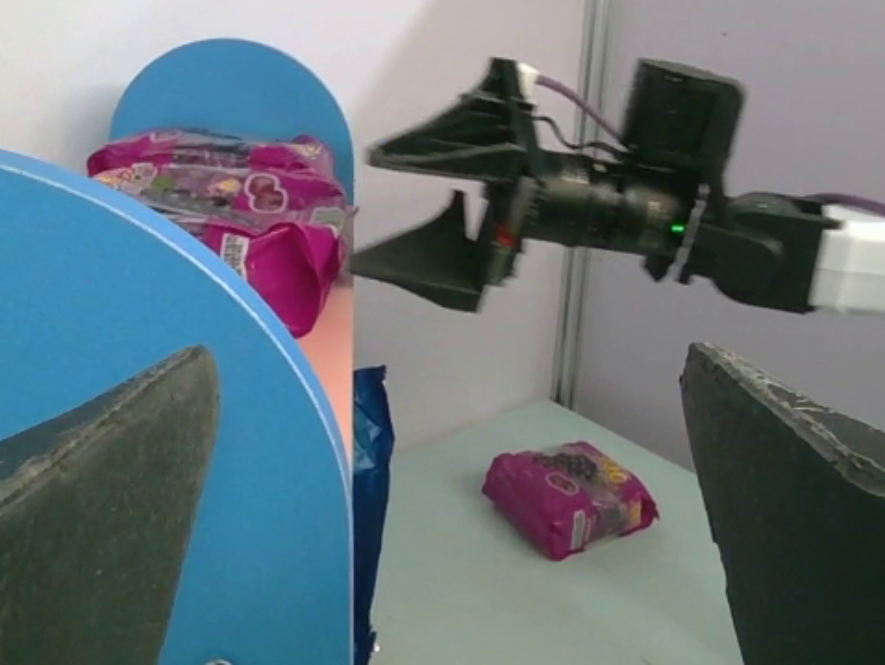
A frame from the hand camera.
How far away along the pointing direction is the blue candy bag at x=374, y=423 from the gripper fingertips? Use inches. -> 6.4 inches
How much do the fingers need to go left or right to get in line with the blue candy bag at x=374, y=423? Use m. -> left: 0.050 meters
